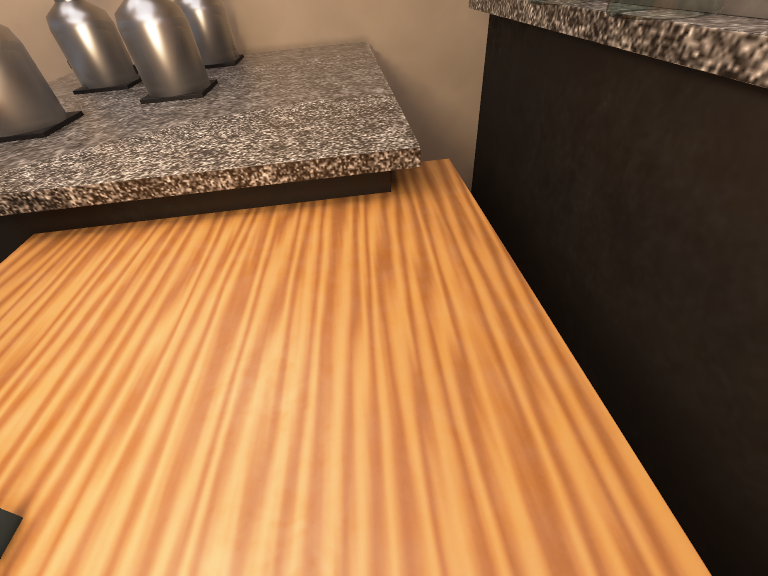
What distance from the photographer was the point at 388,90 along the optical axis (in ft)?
3.96

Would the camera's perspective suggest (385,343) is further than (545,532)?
Yes

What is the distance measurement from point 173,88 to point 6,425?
1.23 meters

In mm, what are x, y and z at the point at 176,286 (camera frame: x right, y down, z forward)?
(-417, -3, 708)

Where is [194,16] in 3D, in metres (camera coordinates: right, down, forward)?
(-0.869, -1.245, 1.617)

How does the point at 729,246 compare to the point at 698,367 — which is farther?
the point at 698,367

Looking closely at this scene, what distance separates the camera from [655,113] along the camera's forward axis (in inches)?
26.74

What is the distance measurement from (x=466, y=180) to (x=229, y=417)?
2561mm

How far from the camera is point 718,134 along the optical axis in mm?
568

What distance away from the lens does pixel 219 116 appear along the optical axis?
1.12m

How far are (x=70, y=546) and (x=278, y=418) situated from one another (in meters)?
0.24

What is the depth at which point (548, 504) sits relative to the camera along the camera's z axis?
1.261 feet

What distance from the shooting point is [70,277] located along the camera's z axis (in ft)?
2.48

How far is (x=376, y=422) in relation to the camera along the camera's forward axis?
46.7 cm

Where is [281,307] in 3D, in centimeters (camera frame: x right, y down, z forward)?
(-18.7, 3.5, 64.2)

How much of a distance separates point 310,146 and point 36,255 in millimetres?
694

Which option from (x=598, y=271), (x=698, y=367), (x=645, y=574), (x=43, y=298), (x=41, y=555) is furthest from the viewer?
(x=598, y=271)

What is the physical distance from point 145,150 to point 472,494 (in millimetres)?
1083

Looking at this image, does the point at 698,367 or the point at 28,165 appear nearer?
the point at 698,367

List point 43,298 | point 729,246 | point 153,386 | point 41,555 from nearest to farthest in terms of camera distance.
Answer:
point 41,555 < point 153,386 < point 729,246 < point 43,298

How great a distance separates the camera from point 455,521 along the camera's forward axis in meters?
0.38

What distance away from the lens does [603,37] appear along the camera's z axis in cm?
69.4

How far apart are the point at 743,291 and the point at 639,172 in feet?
1.00
